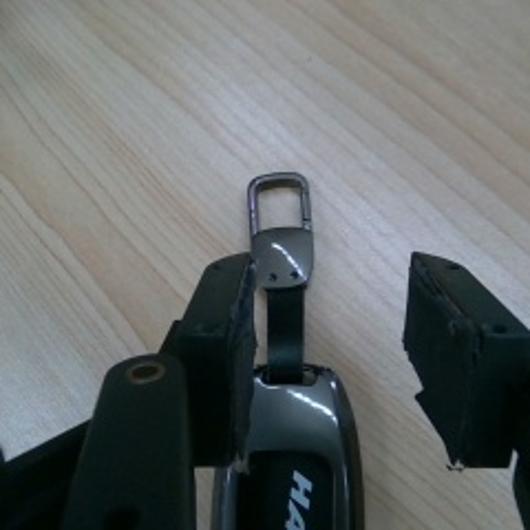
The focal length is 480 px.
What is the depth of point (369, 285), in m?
0.159
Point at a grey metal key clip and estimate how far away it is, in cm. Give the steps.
Position in the image: (283, 244)
Edges: (250, 233), (309, 228)
Apparent span = √((309 − 250)² + (233 − 228)²) = 59 px
Actual span ≈ 2.0 cm
Distance from the camera = focal length × actual span ÷ apparent span = 480 × 2.0 ÷ 59 = 16.3 cm
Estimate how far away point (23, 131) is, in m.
0.186
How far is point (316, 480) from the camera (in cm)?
12.6
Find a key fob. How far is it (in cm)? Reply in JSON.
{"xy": [297, 491], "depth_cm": 12.6}
